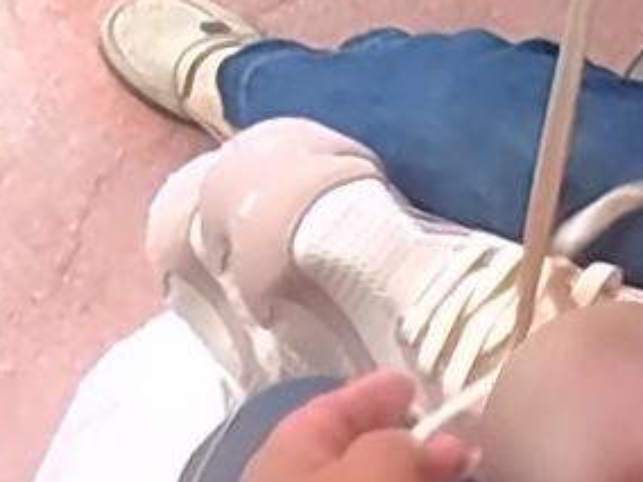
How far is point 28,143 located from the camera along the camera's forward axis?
1.037 m

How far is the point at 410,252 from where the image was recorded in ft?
1.635

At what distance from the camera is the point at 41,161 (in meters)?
1.029

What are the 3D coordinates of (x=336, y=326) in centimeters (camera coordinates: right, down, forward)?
(0.6, 3.4, 52.6)

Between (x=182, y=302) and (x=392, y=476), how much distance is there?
25.8 centimetres

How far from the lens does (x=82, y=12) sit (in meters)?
1.053

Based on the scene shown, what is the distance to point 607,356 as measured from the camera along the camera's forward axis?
1.505 ft

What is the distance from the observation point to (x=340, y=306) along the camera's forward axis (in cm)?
51.9

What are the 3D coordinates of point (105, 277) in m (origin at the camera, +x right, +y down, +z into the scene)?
(-0.150, 0.025, 0.981)

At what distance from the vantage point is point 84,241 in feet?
3.256

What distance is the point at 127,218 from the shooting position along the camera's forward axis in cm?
99.3

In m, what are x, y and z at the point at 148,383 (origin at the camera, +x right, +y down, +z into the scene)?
(-0.105, 0.089, 0.862)

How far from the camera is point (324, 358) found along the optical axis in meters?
0.536
